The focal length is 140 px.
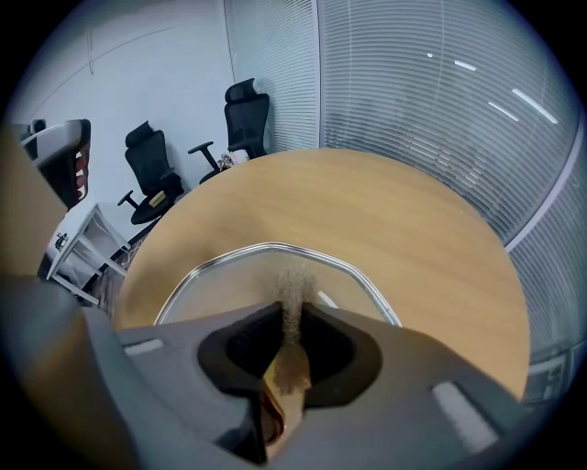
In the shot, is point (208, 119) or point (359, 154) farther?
point (208, 119)

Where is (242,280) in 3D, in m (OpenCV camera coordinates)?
(-0.067, 0.060, 0.168)

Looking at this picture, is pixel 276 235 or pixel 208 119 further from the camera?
pixel 208 119

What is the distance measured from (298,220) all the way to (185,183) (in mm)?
1926

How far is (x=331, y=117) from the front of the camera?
0.62m

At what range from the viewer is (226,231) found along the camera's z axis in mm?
231

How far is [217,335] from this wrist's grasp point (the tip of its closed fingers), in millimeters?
60

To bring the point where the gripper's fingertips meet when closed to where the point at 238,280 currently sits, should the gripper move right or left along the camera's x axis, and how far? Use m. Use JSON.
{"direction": "left", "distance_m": 0.065}

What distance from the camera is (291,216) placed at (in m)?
0.25

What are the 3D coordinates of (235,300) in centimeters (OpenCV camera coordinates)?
(-7.2, 8.1, 15.1)

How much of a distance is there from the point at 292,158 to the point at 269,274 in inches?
16.72

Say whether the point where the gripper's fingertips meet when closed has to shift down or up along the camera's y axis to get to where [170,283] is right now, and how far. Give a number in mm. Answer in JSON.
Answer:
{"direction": "down", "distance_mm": 23}

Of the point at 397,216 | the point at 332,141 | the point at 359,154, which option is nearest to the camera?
the point at 397,216

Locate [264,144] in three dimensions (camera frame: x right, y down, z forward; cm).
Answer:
(-30.9, -92.8, 127.6)

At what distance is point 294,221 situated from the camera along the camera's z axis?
0.783ft

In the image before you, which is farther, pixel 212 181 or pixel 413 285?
pixel 212 181

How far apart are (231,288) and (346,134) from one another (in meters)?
0.84

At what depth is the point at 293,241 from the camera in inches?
8.22

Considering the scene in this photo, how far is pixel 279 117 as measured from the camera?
89.9 cm

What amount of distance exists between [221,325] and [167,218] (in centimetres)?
36.0

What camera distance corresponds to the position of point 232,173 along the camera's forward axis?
398 millimetres

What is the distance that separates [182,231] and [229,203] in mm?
118

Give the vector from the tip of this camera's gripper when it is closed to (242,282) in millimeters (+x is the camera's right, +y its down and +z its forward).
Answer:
(-59, 9, 60)

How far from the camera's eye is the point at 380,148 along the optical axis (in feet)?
1.73

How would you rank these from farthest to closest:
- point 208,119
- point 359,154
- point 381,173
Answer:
1. point 208,119
2. point 359,154
3. point 381,173

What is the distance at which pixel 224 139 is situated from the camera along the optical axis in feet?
4.57

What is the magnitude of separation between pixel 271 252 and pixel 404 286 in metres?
0.19
